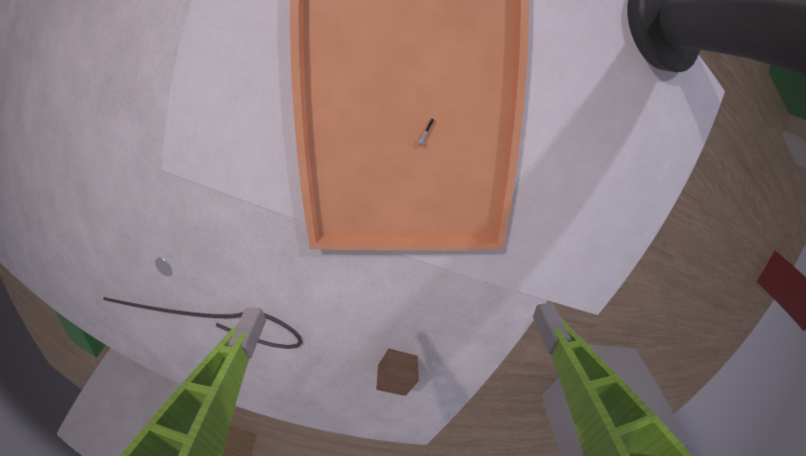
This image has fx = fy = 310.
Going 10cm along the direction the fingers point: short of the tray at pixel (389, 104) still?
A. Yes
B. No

A

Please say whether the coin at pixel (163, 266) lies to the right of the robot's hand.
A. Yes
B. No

B

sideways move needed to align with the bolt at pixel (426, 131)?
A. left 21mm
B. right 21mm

B

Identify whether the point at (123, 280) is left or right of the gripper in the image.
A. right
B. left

B

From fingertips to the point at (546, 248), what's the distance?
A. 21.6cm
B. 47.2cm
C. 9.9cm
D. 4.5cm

A

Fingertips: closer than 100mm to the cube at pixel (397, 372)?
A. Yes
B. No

B

